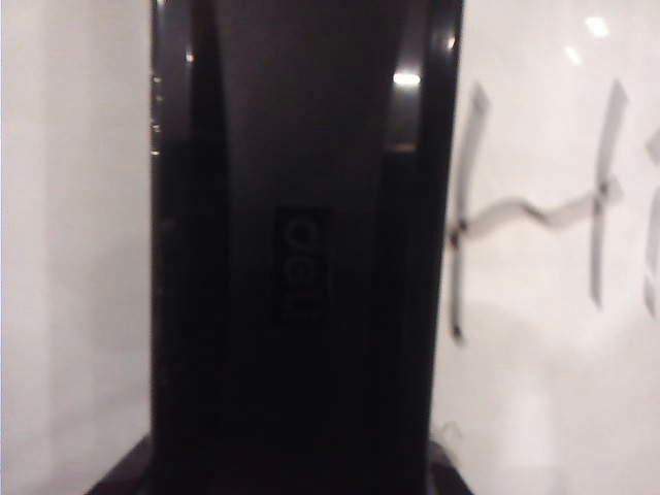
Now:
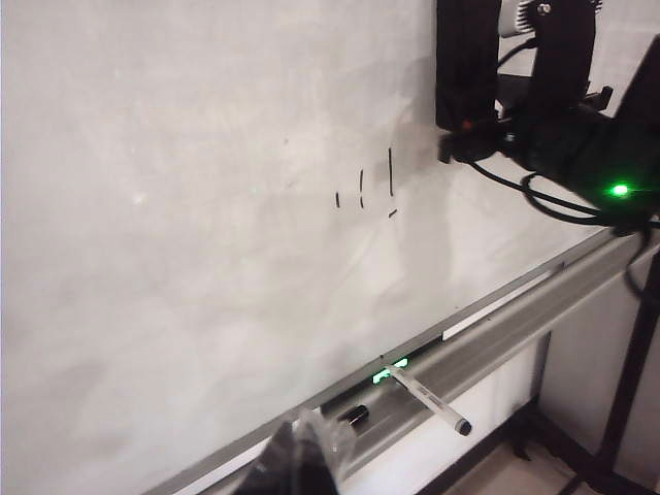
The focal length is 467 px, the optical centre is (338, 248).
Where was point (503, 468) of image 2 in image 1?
out of view
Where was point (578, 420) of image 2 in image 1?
out of view
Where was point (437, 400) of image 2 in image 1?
out of view
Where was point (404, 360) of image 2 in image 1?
out of view
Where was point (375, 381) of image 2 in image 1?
out of view
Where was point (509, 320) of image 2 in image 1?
out of view
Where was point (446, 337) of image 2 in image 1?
out of view
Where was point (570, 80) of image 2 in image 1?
moved
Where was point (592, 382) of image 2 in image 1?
out of view
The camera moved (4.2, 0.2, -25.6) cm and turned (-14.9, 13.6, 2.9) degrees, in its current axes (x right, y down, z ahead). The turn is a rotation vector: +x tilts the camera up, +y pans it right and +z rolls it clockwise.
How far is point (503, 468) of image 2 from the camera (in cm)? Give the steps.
Same point in image 1: out of view, so can't triangulate
Depth by eye ~ 157.7 cm
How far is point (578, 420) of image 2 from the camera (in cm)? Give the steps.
Same point in image 1: out of view, so can't triangulate
Depth by eye ~ 142.1 cm
